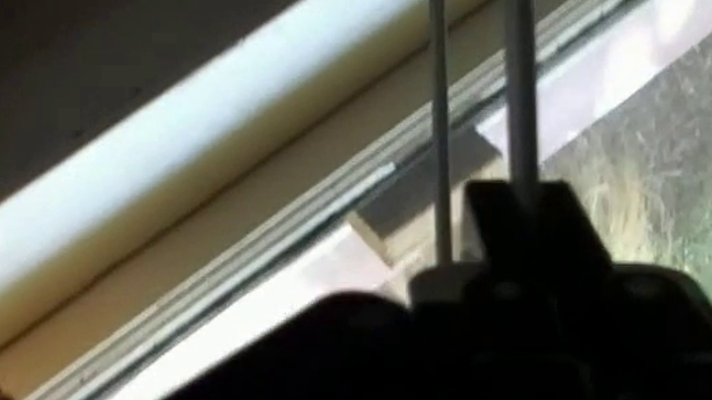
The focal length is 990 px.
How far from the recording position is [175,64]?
594mm

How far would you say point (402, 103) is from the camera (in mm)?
640

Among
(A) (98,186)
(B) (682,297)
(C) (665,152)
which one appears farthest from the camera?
(C) (665,152)

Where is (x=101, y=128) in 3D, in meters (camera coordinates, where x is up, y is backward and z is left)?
(0.042, -0.574, 0.148)

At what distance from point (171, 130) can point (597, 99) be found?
1.101 feet

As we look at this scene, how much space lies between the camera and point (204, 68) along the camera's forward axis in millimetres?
583

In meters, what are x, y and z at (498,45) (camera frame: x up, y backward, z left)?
(0.102, -0.651, -0.094)

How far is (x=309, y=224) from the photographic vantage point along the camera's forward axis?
2.080 ft

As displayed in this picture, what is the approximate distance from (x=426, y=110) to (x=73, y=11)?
10.42 inches

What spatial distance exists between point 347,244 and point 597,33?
0.239m

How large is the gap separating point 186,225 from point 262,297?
0.076m

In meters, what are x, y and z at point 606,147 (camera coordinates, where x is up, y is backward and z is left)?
(0.041, -0.757, -0.191)

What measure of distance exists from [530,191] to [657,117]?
62.5 centimetres

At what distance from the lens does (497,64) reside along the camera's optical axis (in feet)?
2.133

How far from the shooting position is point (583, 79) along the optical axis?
0.739m

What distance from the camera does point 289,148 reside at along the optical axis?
64.2cm

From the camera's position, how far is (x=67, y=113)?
1.974ft

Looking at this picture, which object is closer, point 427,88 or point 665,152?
point 427,88

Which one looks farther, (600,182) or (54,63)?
(600,182)

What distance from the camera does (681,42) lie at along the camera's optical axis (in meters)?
0.767

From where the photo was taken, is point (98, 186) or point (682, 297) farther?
point (98, 186)

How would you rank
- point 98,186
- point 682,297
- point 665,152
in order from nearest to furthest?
point 682,297, point 98,186, point 665,152

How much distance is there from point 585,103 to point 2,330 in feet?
1.439
